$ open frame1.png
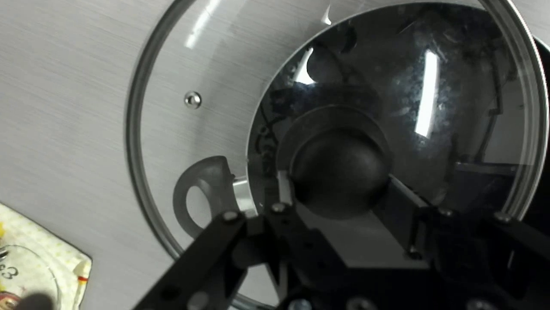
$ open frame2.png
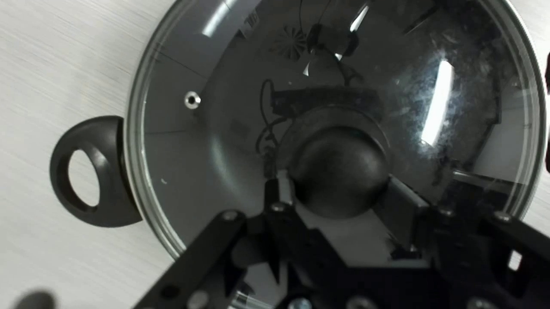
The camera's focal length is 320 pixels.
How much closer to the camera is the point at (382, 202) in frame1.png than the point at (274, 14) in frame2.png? 4.5 cm
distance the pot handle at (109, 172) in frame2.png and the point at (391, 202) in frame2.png 19.2 cm
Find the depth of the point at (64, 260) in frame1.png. 47.9 cm
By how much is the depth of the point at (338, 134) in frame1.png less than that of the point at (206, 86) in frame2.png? 5.7 cm
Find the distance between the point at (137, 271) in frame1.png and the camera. 46.7 cm
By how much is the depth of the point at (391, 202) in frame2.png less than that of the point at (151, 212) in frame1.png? 6.4 cm
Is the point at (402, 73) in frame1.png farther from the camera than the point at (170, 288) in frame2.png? yes
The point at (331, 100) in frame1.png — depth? 20.1 cm
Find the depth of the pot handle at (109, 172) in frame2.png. 22.7 cm
